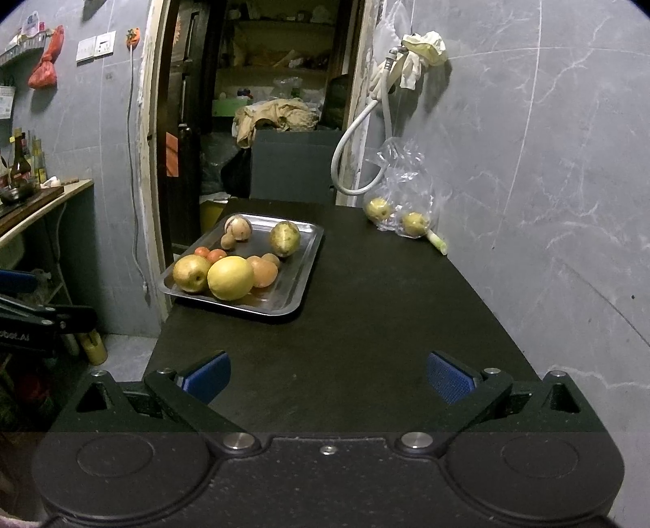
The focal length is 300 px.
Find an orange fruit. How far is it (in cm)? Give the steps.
Position in the image: (264, 273)
Endpoints: (261, 258), (267, 286)
Size in the image = sqrt((267 - 261)^2 + (286 - 258)^2) = 29 px
Actual size ≈ 4.1 cm
Distance from the camera = focal length * actual size / size in the image = 300 * 4.1 / 29 = 42.4 cm
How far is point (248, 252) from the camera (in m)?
0.499
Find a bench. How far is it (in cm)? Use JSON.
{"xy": [366, 325], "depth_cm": 37.0}
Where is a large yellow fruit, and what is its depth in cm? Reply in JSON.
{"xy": [230, 277], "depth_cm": 36.4}
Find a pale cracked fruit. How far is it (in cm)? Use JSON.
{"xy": [239, 228], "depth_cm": 51.2}
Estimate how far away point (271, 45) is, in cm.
169.1
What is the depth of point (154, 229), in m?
1.047
